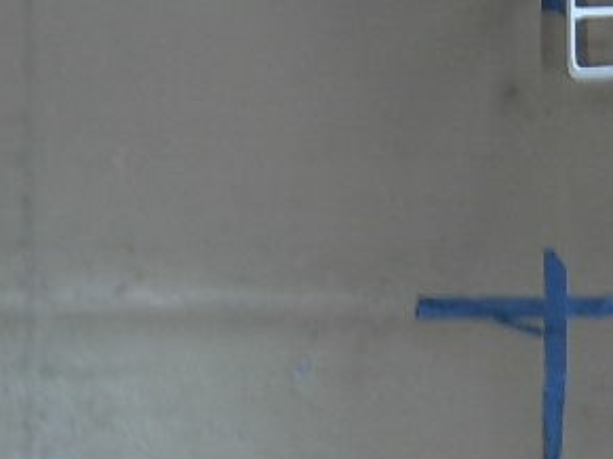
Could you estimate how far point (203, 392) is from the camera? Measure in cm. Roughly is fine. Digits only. 47
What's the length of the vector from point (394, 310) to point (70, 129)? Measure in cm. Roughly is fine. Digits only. 18
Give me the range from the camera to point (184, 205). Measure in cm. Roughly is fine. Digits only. 48
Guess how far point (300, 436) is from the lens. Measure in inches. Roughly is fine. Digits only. 18
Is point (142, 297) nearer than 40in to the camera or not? yes
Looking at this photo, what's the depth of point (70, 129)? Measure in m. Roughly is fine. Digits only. 0.49
